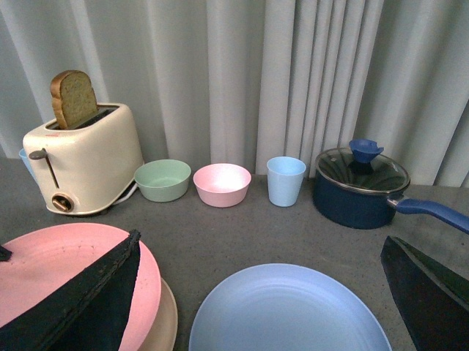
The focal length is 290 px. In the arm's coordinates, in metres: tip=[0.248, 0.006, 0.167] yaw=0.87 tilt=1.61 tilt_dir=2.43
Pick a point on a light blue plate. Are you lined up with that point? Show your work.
Light blue plate: at (289, 314)
Where the gripper would land if it went straight down: below the picture
Offset right in the picture ~ 0.056 m
Offset up in the picture ~ 0.173 m
Picture right, in the arm's axes = (cos(yaw), sin(yaw)) = (cos(0.87), sin(0.87)) = (0.645, 0.764)
Picture up, in the arm's axes = (-sin(yaw), cos(yaw)) = (-0.764, 0.645)
Move = offset right * picture right + offset up * picture up = 0.056 * (0.645, 0.764) + 0.173 * (-0.764, 0.645) = (-0.096, 0.154) m
New position = tip + move = (0.248, 0.006) + (-0.096, 0.154) = (0.152, 0.160) m
Distance to move = sqrt((-0.096)**2 + 0.154**2) = 0.181 m
Lined up (within 0.02 m)? 0.181 >= 0.02, so no
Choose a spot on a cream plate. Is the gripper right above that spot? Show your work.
Cream plate: at (165, 322)
Where the gripper would land if it went straight down: below the picture
Offset right in the picture ~ -0.098 m
Offset up in the picture ~ 0.150 m
Picture right, in the arm's axes = (cos(yaw), sin(yaw)) = (cos(0.87), sin(0.87)) = (0.645, 0.764)
Picture up, in the arm's axes = (-sin(yaw), cos(yaw)) = (-0.764, 0.645)
Move = offset right * picture right + offset up * picture up = -0.098 * (0.645, 0.764) + 0.150 * (-0.764, 0.645) = (-0.178, 0.022) m
New position = tip + move = (0.248, 0.006) + (-0.178, 0.022) = (0.070, 0.028) m
Distance to move = sqrt((-0.178)**2 + 0.022**2) = 0.179 m
Lined up (within 0.02 m)? 0.179 >= 0.02, so no
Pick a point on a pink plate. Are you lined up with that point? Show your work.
Pink plate: at (65, 270)
Where the gripper would land if it went straight down: below the picture
Offset right in the picture ~ -0.249 m
Offset up in the picture ~ 0.219 m
Picture right, in the arm's axes = (cos(yaw), sin(yaw)) = (cos(0.87), sin(0.87)) = (0.645, 0.764)
Picture up, in the arm's axes = (-sin(yaw), cos(yaw)) = (-0.764, 0.645)
Move = offset right * picture right + offset up * picture up = -0.249 * (0.645, 0.764) + 0.219 * (-0.764, 0.645) = (-0.328, -0.049) m
New position = tip + move = (0.248, 0.006) + (-0.328, -0.049) = (-0.080, -0.043) m
Distance to move = sqrt((-0.328)**2 + (-0.049)**2) = 0.332 m
Lined up (within 0.02 m)? 0.332 >= 0.02, so no
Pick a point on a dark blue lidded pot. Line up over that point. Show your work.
Dark blue lidded pot: at (358, 186)
Where the gripper would land if it went straight down: below the picture
Offset right in the picture ~ 0.198 m
Offset up in the picture ~ 0.352 m
Picture right, in the arm's axes = (cos(yaw), sin(yaw)) = (cos(0.87), sin(0.87)) = (0.645, 0.764)
Picture up, in the arm's axes = (-sin(yaw), cos(yaw)) = (-0.764, 0.645)
Move = offset right * picture right + offset up * picture up = 0.198 * (0.645, 0.764) + 0.352 * (-0.764, 0.645) = (-0.141, 0.378) m
New position = tip + move = (0.248, 0.006) + (-0.141, 0.378) = (0.107, 0.384) m
Distance to move = sqrt((-0.141)**2 + 0.378**2) = 0.403 m
Lined up to begin with (within 0.02 m)? 0.403 >= 0.02, so no
